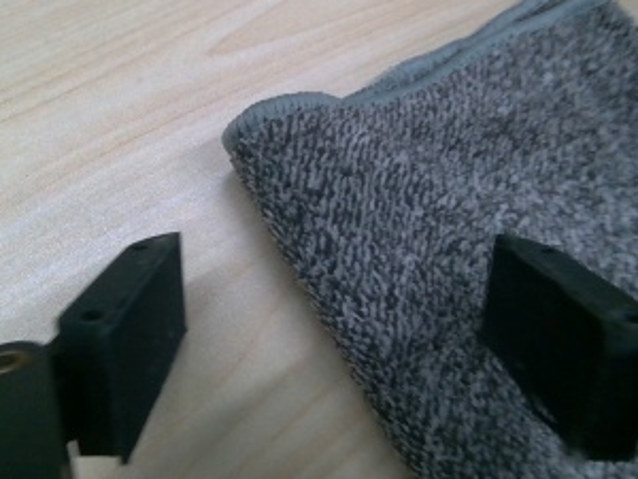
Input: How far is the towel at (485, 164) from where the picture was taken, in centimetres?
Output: 12.2
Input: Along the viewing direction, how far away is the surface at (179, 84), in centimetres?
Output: 12.7
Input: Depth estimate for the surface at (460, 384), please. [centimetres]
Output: 9.7
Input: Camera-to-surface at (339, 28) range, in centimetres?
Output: 14.2
